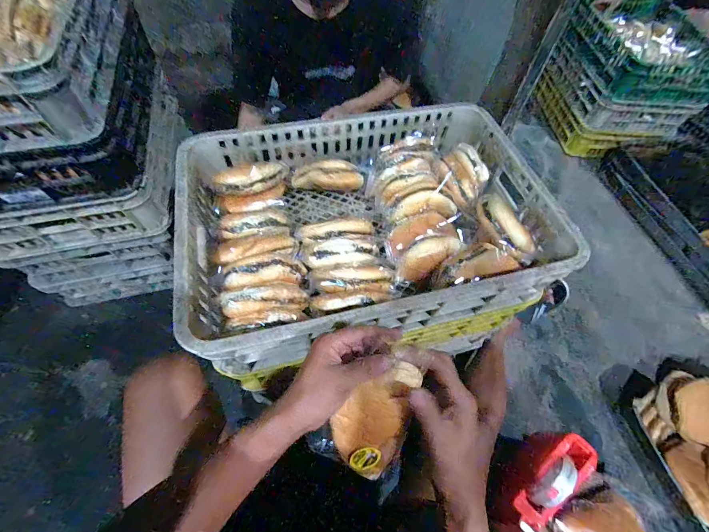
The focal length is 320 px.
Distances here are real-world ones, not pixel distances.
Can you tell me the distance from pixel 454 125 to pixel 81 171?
768mm

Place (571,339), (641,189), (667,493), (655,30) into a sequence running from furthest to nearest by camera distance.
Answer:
1. (655,30)
2. (641,189)
3. (571,339)
4. (667,493)

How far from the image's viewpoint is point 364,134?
0.665 metres

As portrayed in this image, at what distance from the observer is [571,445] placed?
0.551 metres

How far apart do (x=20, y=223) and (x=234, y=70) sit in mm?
629

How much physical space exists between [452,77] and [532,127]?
31.51 inches

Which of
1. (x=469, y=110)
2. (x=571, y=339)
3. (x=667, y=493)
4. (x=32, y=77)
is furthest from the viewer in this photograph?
(x=571, y=339)

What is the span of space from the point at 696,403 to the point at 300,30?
135.3 cm

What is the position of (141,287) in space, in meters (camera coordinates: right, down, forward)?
(-0.657, 0.067, 0.988)

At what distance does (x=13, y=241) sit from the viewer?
0.720 meters

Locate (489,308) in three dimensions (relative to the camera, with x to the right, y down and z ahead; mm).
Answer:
(235, 74, 554)

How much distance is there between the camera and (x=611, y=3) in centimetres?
134.6

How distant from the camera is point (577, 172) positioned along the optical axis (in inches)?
56.45

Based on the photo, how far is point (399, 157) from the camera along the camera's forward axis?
0.643 meters

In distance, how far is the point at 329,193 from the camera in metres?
0.700

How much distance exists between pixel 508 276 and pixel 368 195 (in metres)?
0.342

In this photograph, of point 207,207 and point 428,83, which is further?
point 428,83

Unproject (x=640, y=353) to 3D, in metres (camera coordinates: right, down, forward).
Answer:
(0.905, 0.275, 1.009)

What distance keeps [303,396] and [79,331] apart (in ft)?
3.511

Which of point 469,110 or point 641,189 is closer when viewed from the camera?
point 469,110

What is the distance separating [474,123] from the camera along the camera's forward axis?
68.1cm

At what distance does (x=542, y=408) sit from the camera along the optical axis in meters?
0.886

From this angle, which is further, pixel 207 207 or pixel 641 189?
pixel 641 189
